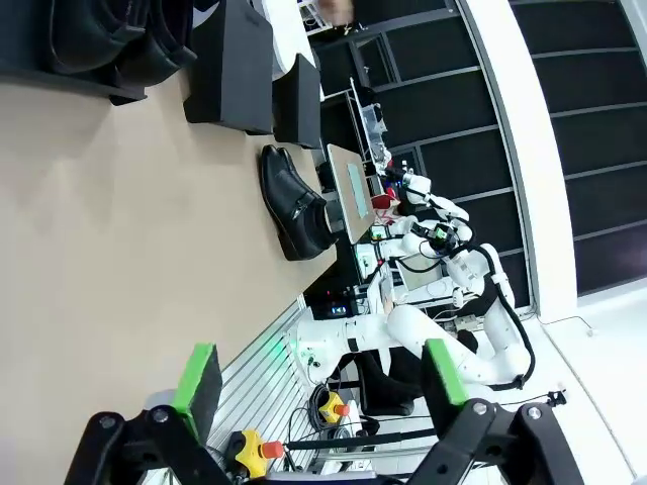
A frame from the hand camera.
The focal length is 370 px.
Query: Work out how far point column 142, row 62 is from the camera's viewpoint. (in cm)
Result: approximately 27.8 cm
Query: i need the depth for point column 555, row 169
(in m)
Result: approximately 3.709 m
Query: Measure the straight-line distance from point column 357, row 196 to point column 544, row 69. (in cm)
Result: approximately 310.9 cm
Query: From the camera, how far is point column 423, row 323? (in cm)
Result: approximately 98.7 cm
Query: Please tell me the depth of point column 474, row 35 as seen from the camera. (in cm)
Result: approximately 370.2 cm
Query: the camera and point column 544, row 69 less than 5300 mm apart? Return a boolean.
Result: true
